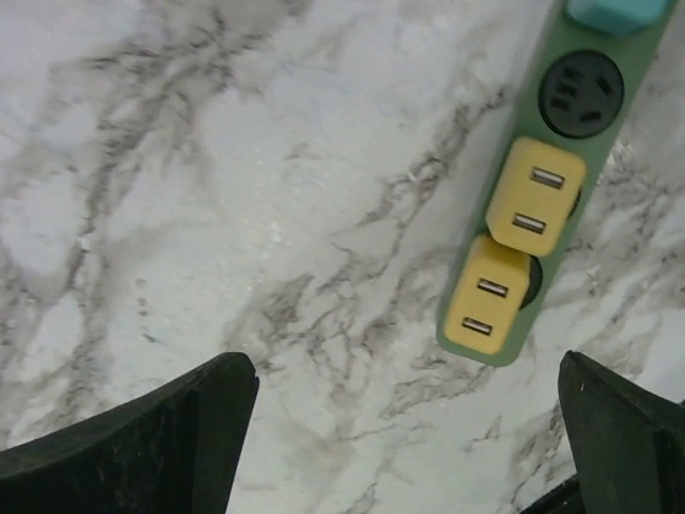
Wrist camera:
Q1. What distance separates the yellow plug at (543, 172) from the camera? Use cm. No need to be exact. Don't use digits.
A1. twenty centimetres

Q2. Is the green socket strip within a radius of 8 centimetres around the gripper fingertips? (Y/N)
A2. N

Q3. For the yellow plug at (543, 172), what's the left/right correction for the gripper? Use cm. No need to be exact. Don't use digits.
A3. right: five centimetres

